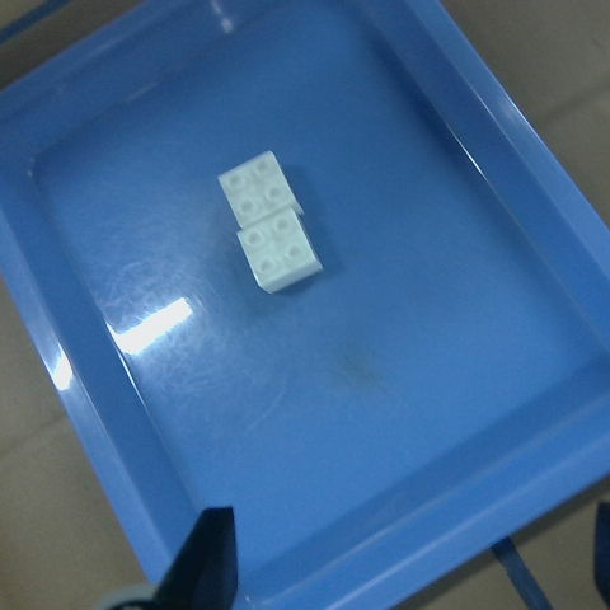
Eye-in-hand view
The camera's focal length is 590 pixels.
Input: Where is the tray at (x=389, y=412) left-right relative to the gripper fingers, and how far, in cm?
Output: Left 0.2cm.
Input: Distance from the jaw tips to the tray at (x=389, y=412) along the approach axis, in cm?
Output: About 13.8cm.
